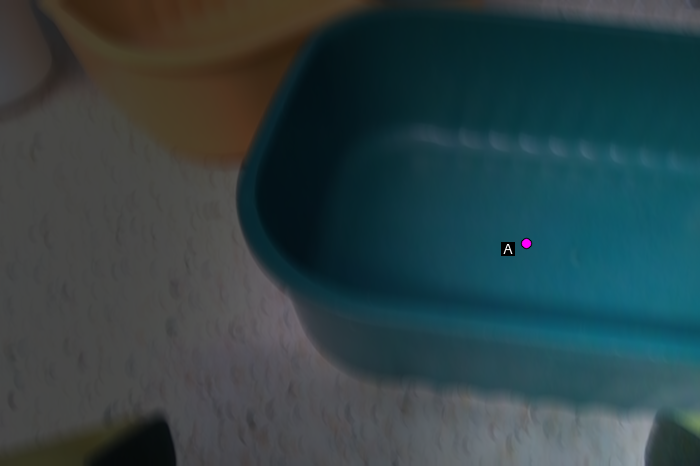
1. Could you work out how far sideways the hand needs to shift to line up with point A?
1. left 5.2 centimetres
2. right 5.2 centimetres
2. right 5.2 centimetres
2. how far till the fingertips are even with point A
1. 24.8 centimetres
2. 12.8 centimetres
2. 12.8 centimetres
